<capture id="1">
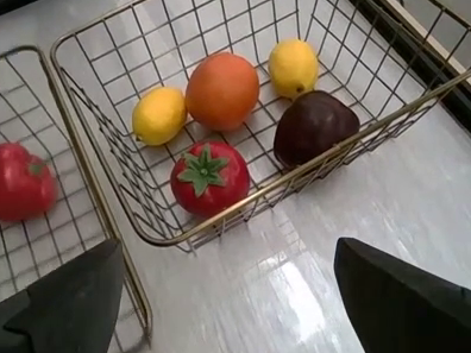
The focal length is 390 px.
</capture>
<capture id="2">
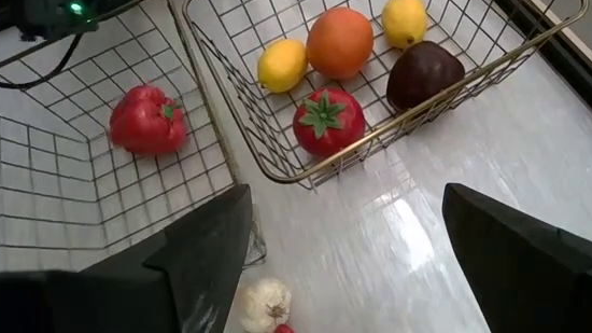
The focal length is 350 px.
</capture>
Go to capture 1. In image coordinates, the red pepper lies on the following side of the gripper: left.
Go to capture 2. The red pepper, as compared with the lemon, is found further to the left in the image.
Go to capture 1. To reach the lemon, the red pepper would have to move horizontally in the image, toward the right.
